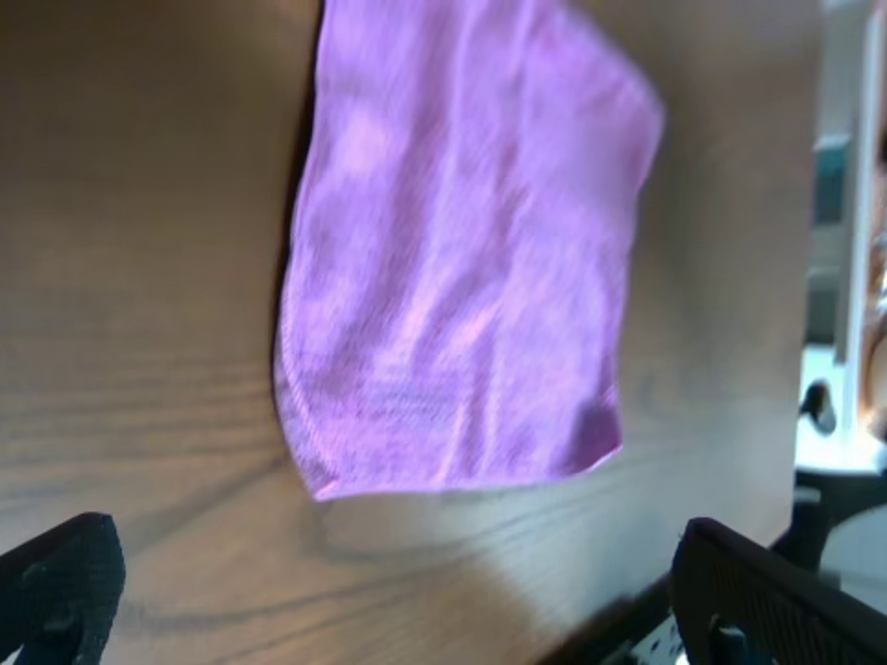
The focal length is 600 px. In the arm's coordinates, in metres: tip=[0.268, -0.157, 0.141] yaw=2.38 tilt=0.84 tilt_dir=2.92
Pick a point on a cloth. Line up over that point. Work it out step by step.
Cloth: at (486, 126)
Where the gripper would land: (81, 407)
Gap right in the picture ≈ 0.210 m
Gap up in the picture ≈ 0.134 m
Picture right, in the arm's axes = (cos(yaw), sin(yaw)) = (cos(2.38), sin(2.38)) = (-0.724, 0.690)
Picture up, in the arm's axes = (-sin(yaw), cos(yaw)) = (-0.690, -0.724)
Move = gap right × picture right + gap up × picture up = 0.210 × (-0.724, 0.690) + 0.134 × (-0.690, -0.724) = (-0.244, 0.048) m
New position = tip + move = (0.268, -0.157) + (-0.244, 0.048) = (0.024, -0.109) m
Distance to move = √((-0.244)² + 0.048²) = 0.249 m
Already lined up (within 0.02 m)? 0.249 ≥ 0.02, so no
